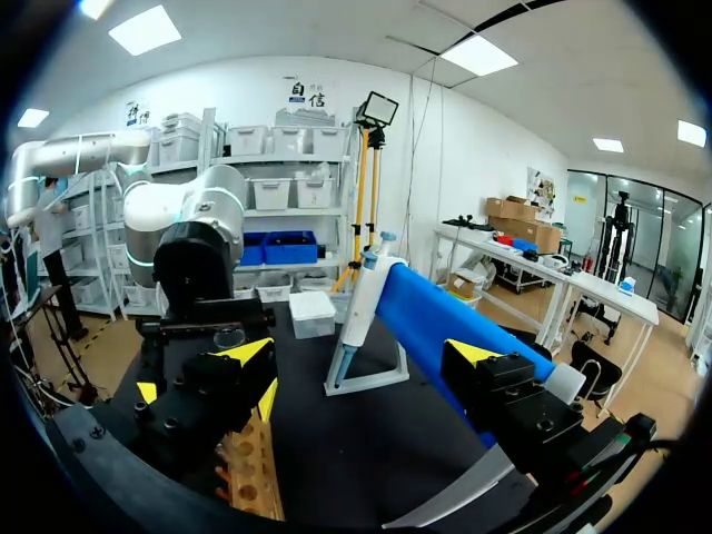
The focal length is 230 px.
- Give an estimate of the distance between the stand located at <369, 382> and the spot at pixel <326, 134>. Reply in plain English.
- The distance separating the stand located at <369, 382> and the spot at pixel <326, 134> is roughly 1726 mm.
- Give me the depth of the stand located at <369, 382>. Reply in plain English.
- From the viewpoint of this photo, the stand located at <369, 382> is 397 mm away.
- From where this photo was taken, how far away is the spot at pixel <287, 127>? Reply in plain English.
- The depth of the spot at pixel <287, 127> is 1517 mm.
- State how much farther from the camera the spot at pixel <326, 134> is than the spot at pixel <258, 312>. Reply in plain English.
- The spot at pixel <326, 134> sits deeper in the scene than the spot at pixel <258, 312>, by 1414 mm.
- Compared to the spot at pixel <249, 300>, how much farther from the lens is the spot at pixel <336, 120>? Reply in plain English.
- The front-to-back separation from the spot at pixel <249, 300> back to the spot at pixel <336, 120> is 1876 mm.
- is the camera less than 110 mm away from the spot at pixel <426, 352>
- No.
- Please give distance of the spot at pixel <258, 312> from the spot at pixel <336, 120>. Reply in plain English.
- The direct distance between the spot at pixel <258, 312> and the spot at pixel <336, 120> works out to 2384 mm.
